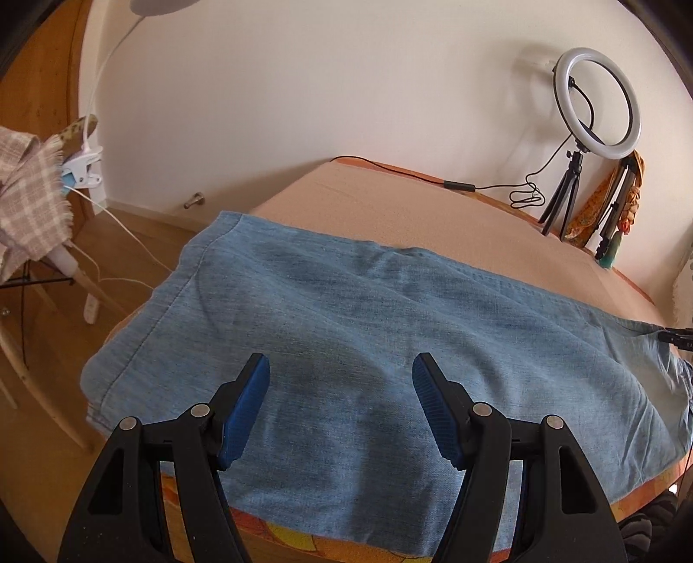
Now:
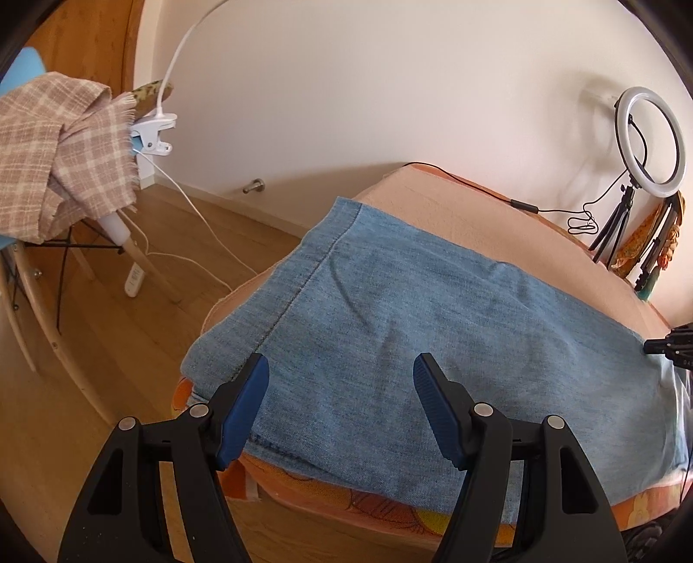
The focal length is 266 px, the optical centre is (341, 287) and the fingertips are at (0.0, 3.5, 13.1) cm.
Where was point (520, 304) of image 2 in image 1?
[400, 296]
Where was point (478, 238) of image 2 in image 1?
[387, 227]
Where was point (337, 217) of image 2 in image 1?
[216, 227]
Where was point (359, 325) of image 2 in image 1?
[212, 333]
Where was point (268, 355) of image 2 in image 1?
[135, 368]
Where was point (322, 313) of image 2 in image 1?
[182, 326]
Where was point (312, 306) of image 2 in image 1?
[175, 321]
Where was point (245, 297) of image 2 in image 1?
[130, 320]
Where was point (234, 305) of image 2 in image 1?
[120, 329]
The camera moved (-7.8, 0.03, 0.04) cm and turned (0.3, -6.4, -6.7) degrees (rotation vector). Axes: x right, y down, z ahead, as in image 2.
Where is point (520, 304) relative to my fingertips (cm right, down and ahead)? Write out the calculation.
Same point in image 1: (400, 296)
Lens distortion: too large to triangulate
Depth ≈ 18.9 cm
Right of the camera ≈ 15.1 cm
Down from the camera ≈ 1.5 cm
Offset = (right, down, depth) - fingertips = (15.1, 1.5, 18.9) - (0.0, 3.5, 13.1) = (15.1, -2.0, 5.8) cm
Between the fingers? no
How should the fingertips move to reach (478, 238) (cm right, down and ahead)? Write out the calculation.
Same point in image 1: (387, 227)
Lens distortion: too large to triangulate
Depth ≈ 30.8 cm
Right of the camera ≈ 17.6 cm
Down from the camera ≈ -6.3 cm
Offset = (right, down, depth) - fingertips = (17.6, -6.3, 30.8) - (0.0, 3.5, 13.1) = (17.6, -9.8, 17.7) cm
Between the fingers? no
